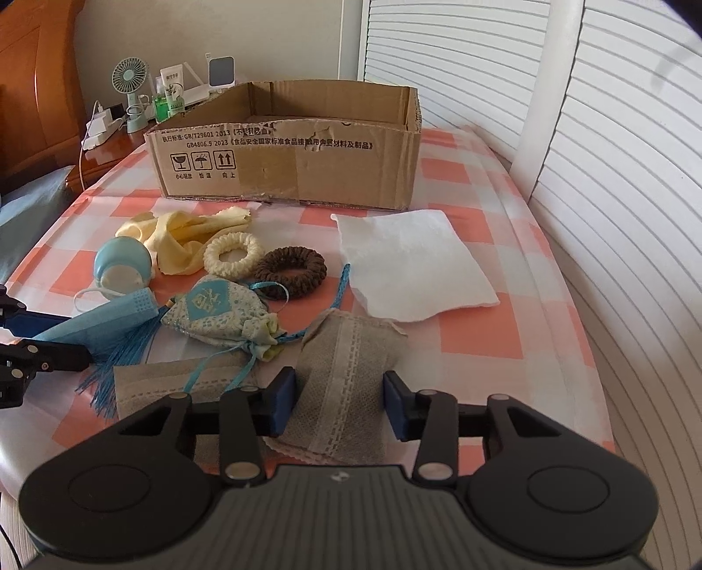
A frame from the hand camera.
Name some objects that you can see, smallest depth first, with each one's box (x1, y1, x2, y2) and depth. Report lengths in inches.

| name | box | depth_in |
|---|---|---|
| light blue round container | [93, 236, 153, 294] | 7.2 |
| cream hair tie | [204, 232, 265, 281] | 8.5 |
| brown hair tie | [254, 246, 327, 300] | 8.5 |
| white paper towel | [331, 210, 499, 322] | 9.0 |
| cardboard box | [145, 80, 421, 210] | 9.2 |
| green desk fan | [112, 57, 149, 133] | 21.7 |
| white power strip | [82, 116, 126, 150] | 23.3 |
| green bottle | [153, 77, 169, 123] | 25.5 |

